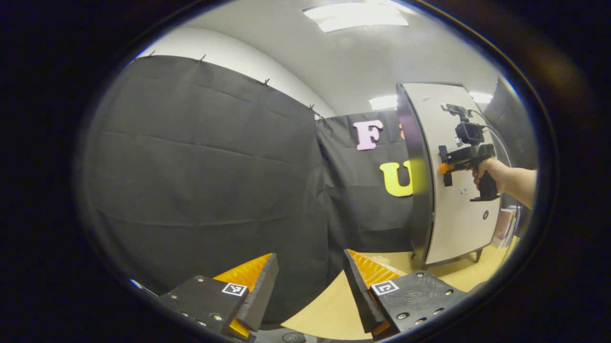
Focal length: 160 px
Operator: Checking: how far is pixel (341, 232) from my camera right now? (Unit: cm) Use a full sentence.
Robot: From where the picture was taken, pixel (341, 232) is about 110.4 cm away.
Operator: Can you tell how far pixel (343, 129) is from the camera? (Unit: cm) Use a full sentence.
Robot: Relative to the camera, pixel (343, 129) sits at a depth of 144.3 cm.
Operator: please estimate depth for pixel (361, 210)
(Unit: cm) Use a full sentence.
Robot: Pixel (361, 210) sits 110.0 cm from the camera.
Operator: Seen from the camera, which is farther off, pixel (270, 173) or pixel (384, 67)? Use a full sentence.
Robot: Between pixel (270, 173) and pixel (384, 67), the one lying at greater depth is pixel (384, 67).
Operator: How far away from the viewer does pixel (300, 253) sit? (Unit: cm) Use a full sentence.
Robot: Judging by eye, pixel (300, 253) is 89.8 cm from the camera.
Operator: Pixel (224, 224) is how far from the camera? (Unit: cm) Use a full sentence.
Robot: Pixel (224, 224) sits 58.6 cm from the camera.
